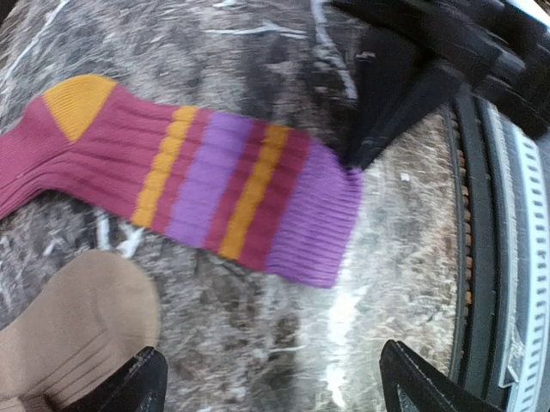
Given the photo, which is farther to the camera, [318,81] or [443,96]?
[318,81]

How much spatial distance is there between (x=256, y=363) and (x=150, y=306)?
63mm

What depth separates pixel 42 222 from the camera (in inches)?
5.66

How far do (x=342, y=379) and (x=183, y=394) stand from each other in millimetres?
89

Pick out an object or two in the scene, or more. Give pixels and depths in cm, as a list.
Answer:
- black rail (482, 257): 17.0 cm
- dark marbled counter (258, 344): 14.5 cm
- tan sock (73, 330): 12.9 cm
- maroon sock (112, 158): 15.0 cm

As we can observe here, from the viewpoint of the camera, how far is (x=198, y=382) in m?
0.137

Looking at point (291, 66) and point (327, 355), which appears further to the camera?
point (291, 66)

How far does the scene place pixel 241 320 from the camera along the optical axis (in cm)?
14.7

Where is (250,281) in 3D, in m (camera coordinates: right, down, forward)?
(-0.009, 0.039, 0.152)

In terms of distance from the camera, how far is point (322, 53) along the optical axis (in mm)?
187

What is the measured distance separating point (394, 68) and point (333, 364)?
0.506ft

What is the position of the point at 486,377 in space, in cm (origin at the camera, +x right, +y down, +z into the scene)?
(16.4, 12.8, 15.3)

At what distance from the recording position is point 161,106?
15.9 centimetres

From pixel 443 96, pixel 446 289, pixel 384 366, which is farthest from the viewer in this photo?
pixel 446 289

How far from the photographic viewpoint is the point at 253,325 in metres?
0.147

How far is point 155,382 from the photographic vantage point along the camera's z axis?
0.260ft

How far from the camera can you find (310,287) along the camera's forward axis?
154mm

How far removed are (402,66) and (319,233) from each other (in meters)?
0.091
